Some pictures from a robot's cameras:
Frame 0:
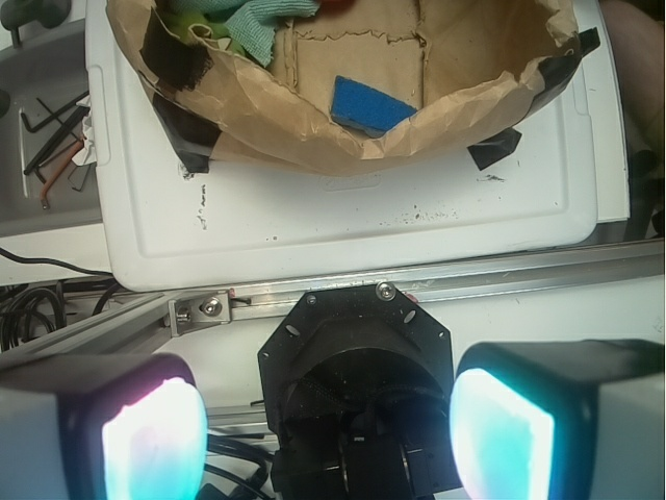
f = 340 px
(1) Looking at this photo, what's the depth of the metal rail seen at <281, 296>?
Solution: Roughly 0.271 metres
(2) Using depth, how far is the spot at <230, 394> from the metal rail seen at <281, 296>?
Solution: Roughly 0.087 metres
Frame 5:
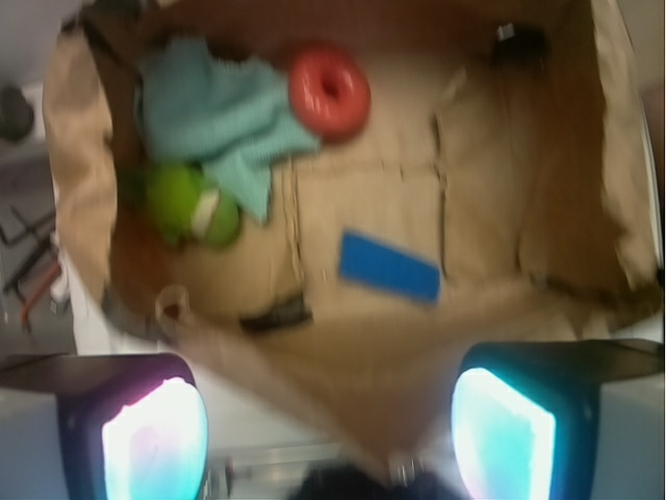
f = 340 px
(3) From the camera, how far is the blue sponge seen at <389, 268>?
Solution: Roughly 0.235 metres
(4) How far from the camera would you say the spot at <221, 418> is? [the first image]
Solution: Roughly 0.263 metres
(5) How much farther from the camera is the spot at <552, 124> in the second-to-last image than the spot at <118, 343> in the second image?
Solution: 0.043 metres
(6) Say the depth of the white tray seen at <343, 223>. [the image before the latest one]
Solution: Roughly 0.275 metres
